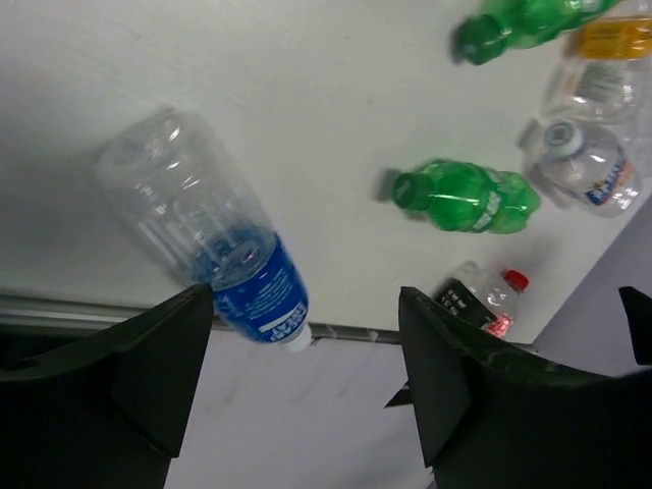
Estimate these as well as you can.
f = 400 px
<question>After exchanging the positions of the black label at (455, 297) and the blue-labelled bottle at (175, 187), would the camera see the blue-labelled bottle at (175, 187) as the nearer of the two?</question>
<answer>no</answer>
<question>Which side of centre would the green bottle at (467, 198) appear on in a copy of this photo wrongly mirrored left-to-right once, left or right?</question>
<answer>left</answer>
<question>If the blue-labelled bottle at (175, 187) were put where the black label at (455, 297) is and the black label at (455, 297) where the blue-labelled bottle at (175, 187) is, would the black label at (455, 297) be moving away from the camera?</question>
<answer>no</answer>
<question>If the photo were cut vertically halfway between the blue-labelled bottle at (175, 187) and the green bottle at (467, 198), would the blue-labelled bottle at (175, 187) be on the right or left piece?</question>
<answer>left</answer>
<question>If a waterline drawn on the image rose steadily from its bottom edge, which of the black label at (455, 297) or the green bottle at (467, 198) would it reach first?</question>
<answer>the black label</answer>
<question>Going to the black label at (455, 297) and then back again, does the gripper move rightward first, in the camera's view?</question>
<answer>yes</answer>
